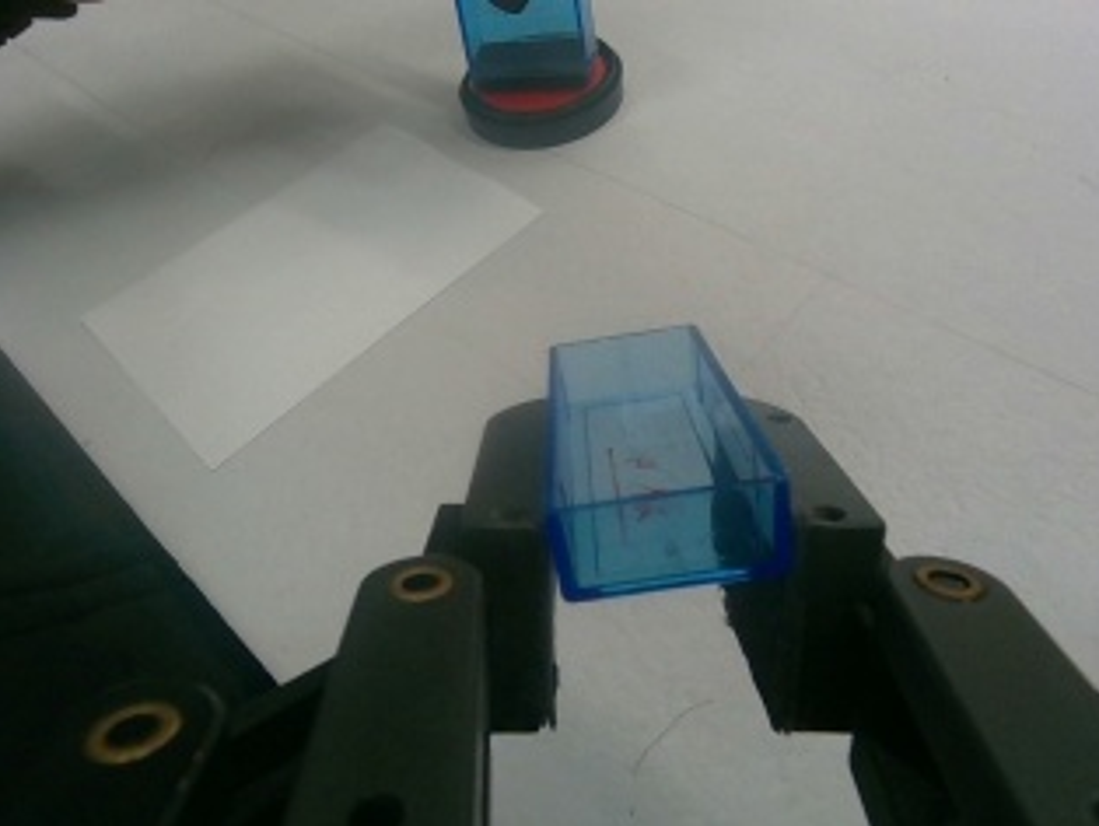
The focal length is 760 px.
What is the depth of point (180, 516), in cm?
22.9
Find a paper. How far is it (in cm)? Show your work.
Position in the image: (274, 302)
Opposite edges: (149, 393), (447, 161)
Apparent span = √((447 - 149)² + (393 - 161)²) = 378 px
Real span ≈ 14.5 cm
Distance from the camera = focal length × real span / apparent span = 760 × 14.5 / 378 = 29.2 cm
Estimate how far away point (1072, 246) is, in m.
0.24
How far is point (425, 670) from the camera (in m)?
0.06
